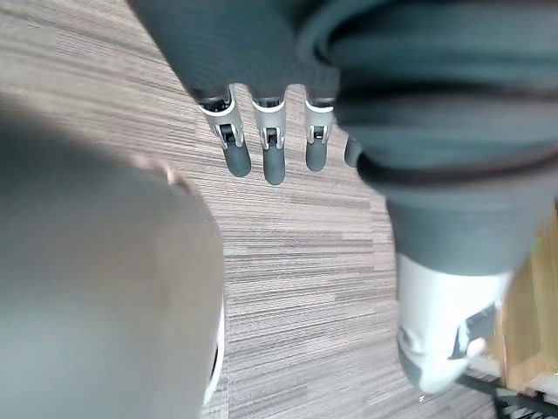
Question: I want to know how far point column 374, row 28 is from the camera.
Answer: About 4.0 cm.

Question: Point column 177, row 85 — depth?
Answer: About 55.4 cm from the camera.

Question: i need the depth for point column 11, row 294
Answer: Somewhere near 7.4 cm.

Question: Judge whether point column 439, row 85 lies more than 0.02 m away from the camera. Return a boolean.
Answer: true

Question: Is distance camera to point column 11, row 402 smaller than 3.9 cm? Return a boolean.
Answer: false

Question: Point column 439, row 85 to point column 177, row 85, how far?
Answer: Close to 62.6 cm.

